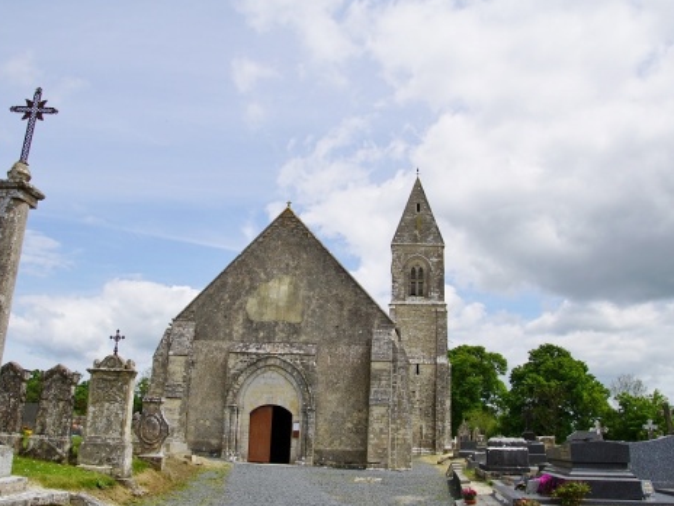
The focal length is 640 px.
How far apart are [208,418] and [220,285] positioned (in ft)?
17.9

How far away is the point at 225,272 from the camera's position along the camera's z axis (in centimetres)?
2701

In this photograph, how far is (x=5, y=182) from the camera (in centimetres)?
988

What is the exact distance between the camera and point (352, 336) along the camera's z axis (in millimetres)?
25637

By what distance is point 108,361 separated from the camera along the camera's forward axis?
14.1 m

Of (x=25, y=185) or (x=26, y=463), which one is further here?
(x=26, y=463)

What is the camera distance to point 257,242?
1080 inches

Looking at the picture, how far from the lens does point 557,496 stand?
33.3 ft

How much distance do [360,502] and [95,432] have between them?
238 inches

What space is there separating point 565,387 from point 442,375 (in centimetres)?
2198

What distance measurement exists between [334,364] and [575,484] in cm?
1594

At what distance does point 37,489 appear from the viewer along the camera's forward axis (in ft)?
31.4

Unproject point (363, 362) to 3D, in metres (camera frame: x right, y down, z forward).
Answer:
(1.06, 4.35, 25.28)

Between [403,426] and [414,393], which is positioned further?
[414,393]

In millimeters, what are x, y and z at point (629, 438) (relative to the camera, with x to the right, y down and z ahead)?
(22220, 14090, 48893)

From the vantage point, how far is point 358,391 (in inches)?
982

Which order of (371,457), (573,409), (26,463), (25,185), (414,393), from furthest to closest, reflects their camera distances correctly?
(573,409) > (414,393) > (371,457) > (26,463) > (25,185)

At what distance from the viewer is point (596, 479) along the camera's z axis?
10.7 meters

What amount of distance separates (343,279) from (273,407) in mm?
5913

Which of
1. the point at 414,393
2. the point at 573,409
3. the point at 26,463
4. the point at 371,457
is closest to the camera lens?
the point at 26,463

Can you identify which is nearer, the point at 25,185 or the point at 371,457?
the point at 25,185

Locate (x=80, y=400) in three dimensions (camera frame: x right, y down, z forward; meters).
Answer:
(-18.77, 10.81, 46.28)

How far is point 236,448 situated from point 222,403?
5.97ft
